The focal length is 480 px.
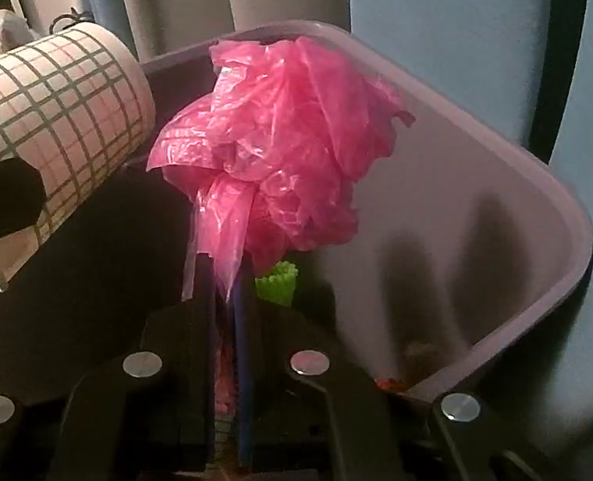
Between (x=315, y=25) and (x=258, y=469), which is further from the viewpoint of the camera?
(x=315, y=25)

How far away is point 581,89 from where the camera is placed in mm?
156

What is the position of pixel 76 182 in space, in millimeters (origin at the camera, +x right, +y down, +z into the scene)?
(-69, -17, 140)

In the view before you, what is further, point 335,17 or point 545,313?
point 335,17

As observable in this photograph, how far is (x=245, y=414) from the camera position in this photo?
0.078 meters

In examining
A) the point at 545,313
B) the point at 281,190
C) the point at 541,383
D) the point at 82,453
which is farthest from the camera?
the point at 541,383

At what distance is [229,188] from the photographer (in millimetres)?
120

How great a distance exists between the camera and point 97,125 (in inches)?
5.53

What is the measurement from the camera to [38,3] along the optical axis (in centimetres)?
111.1

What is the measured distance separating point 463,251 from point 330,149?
150mm

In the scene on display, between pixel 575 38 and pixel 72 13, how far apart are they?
4.136ft

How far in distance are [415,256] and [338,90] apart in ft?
0.618

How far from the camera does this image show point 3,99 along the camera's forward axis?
115mm

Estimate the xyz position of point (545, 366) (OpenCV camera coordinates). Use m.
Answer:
(0.112, 0.060, 0.191)

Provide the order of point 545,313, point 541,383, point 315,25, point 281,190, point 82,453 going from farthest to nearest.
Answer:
point 315,25
point 541,383
point 545,313
point 281,190
point 82,453

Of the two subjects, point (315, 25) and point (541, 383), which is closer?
point (541, 383)

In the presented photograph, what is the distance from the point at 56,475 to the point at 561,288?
158 mm

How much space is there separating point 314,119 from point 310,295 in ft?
1.097

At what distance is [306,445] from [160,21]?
41.7 centimetres

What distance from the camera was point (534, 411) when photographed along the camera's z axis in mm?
202

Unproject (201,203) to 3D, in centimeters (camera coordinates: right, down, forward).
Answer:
(-2.5, -1.0, 12.5)

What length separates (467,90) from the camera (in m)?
0.209

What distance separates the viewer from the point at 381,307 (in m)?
0.353
